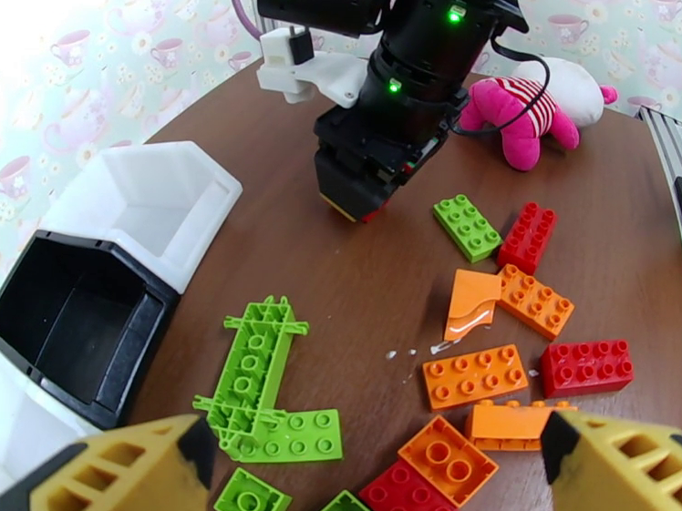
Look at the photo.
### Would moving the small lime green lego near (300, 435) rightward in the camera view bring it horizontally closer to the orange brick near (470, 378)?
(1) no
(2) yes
(2)

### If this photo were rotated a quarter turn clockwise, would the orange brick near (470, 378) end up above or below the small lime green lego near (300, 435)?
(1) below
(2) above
(1)

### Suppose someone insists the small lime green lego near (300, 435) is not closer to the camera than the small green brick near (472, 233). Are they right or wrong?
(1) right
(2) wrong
(2)

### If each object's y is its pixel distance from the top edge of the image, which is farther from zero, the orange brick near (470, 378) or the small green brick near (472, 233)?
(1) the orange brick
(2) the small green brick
(1)

